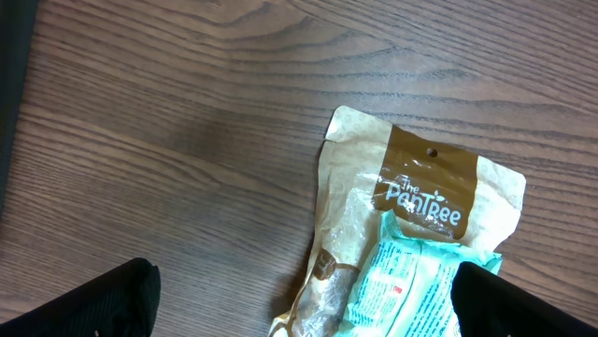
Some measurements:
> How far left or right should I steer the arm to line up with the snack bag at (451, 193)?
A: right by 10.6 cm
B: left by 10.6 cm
A
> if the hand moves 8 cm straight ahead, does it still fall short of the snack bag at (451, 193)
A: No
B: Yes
B
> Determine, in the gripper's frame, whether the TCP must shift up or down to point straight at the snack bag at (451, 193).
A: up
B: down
B
